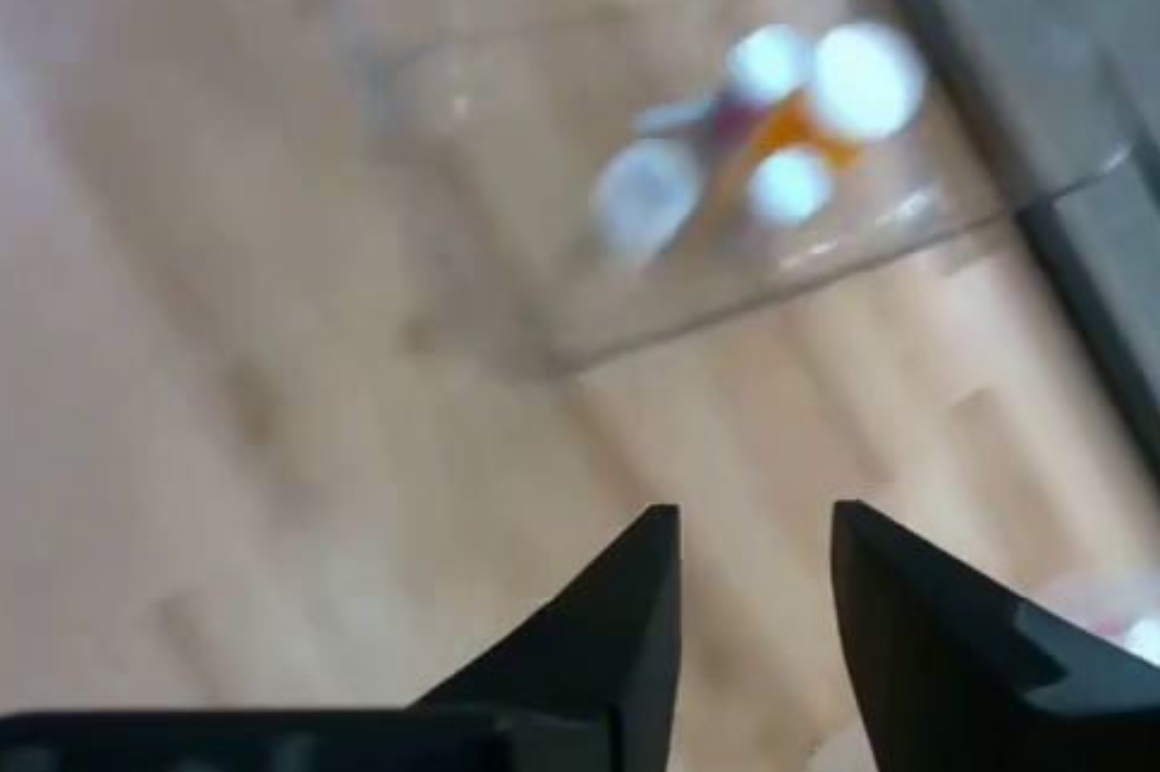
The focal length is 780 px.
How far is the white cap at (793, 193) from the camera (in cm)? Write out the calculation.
Actual span: about 2.7 cm
Endpoints: (762, 163), (813, 213)
Span in the image = sqrt((813 - 762)^2 + (213 - 163)^2) = 71 px
Distance from the camera = focal length * actual span / span in the image = 780 * 2.7 / 71 = 29.7 cm
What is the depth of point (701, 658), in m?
0.326
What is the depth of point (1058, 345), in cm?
39.6
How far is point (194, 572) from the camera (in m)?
0.280
